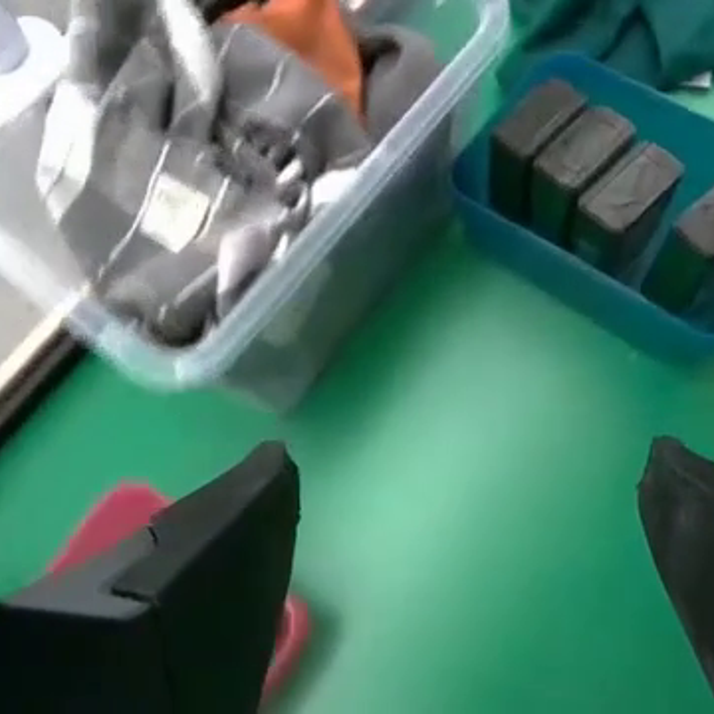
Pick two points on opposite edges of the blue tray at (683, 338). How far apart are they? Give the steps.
Actual size ≈ 13.7 cm
Edges: (570, 306), (670, 100)
Size in the image = √((670 − 570)² + (306 − 100)²) = 229 px
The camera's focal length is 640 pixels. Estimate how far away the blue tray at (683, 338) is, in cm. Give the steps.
Distance from the camera = focal length × actual size ÷ size in the image = 640 × 13.7 ÷ 229 = 38.3 cm
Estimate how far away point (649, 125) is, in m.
0.405
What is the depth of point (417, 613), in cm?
36.3
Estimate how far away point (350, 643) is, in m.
0.362
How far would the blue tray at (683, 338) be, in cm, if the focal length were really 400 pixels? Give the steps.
Distance from the camera = focal length × actual size ÷ size in the image = 400 × 13.7 ÷ 229 = 23.9 cm
